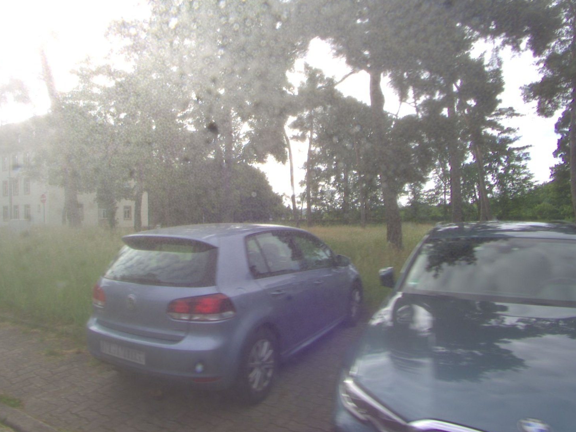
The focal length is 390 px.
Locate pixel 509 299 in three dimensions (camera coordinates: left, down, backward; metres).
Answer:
(-2.35, 0.86, -4.35)

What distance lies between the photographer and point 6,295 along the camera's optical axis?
5.91 meters

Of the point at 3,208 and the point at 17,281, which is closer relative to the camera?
the point at 17,281

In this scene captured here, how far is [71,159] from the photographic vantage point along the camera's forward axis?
19631mm

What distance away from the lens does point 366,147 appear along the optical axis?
161 ft

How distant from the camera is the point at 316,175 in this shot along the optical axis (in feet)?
175

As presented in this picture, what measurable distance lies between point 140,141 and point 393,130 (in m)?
17.9

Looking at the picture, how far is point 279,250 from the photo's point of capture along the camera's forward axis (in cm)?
395

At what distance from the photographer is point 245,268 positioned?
3.35 metres

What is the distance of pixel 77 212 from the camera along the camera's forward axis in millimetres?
19649

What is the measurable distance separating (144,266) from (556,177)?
51992 mm

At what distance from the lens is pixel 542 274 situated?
373cm

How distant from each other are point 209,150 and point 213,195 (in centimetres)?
414

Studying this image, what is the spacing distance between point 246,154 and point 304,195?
2756cm

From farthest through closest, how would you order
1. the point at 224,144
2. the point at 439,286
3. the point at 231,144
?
the point at 224,144 → the point at 231,144 → the point at 439,286

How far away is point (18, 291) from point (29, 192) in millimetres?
55326

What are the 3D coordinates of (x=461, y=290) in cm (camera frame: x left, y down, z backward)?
(-167, 70, -391)

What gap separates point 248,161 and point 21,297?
18.2 m

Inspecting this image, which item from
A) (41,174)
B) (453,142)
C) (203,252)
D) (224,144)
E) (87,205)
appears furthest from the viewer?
(87,205)

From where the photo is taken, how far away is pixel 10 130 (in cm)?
1950

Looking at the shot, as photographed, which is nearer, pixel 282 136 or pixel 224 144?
pixel 282 136

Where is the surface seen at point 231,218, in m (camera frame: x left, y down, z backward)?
(3.29, 0.14, -22.34)
